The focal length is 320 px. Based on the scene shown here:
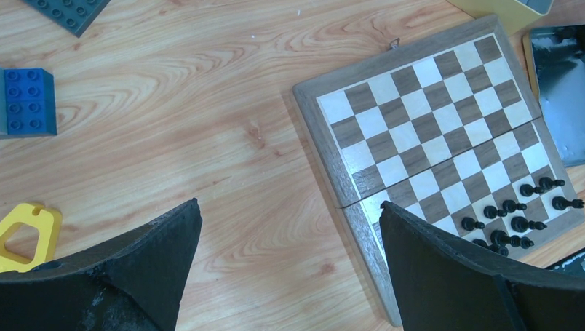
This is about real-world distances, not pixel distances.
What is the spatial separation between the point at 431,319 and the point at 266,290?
0.888ft

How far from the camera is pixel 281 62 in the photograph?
0.369 m

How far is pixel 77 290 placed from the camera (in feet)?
0.206

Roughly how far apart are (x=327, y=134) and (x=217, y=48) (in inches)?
6.26

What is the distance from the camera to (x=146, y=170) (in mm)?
332

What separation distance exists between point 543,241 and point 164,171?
45.2 cm

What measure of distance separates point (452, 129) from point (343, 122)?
5.31 inches

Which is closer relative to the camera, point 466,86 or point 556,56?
point 466,86

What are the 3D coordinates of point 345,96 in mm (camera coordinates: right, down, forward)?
(60, -77, 352)

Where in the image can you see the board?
(415, 116)

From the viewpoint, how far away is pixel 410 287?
0.111 m

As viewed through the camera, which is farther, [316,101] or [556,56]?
[556,56]

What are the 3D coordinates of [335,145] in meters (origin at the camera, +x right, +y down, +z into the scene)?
(0.047, -0.021, 0.344)

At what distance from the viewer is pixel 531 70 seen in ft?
1.382

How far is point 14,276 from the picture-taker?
64 mm

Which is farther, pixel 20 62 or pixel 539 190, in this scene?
pixel 539 190

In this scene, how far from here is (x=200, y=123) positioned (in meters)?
0.347

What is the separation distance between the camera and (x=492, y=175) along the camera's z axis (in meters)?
0.373
